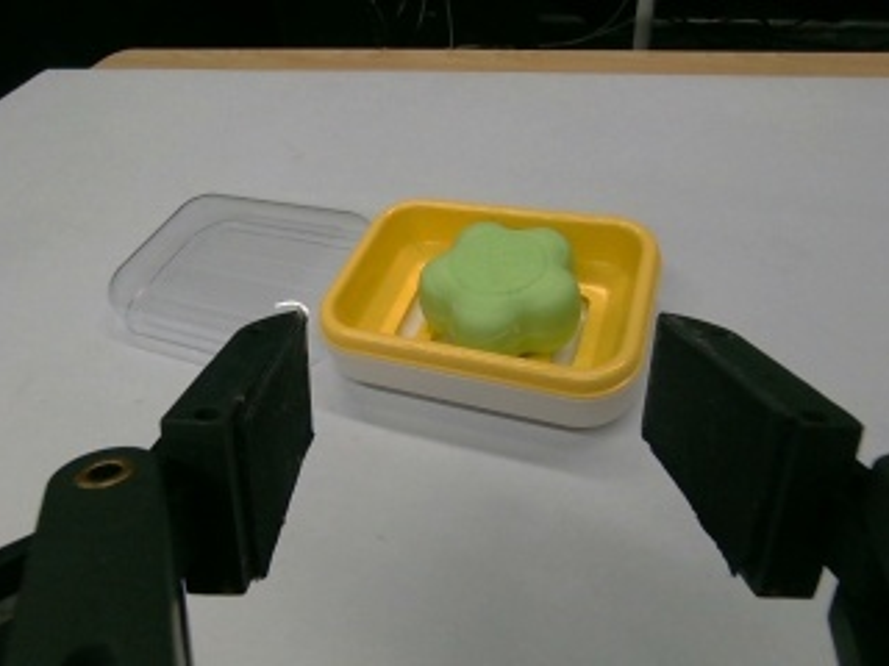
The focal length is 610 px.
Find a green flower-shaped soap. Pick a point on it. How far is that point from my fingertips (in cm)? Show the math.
Where the fingertips would meet: pixel (474, 367), depth ≈ 11.2 cm
Green flower-shaped soap: pixel (498, 289), depth ≈ 22.7 cm
Forward = object depth − fingertip depth = 22.7 − 11.2 = 11.5 cm
Right of the fingertips ≈ 1.8 cm
Down from the fingertips ≈ -2.3 cm
Straight-line distance = √(forward² + right² + down²) = √(11.5² + 1.8² + (-2.3)²) = 11.9 cm
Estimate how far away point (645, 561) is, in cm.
19.8
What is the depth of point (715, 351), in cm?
8.5
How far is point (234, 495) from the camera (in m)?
0.070
